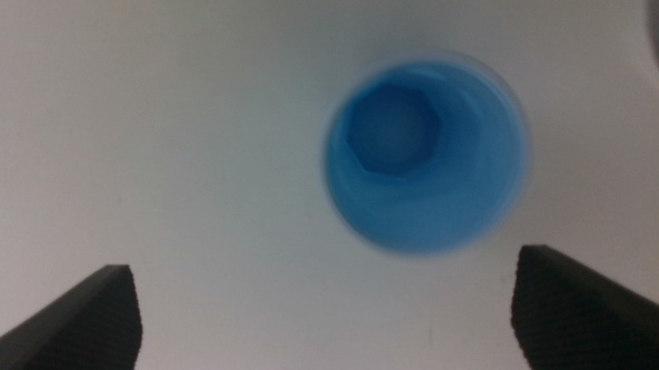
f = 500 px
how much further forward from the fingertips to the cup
approx. 12.5 cm

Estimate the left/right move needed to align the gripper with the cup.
right: 5.5 cm

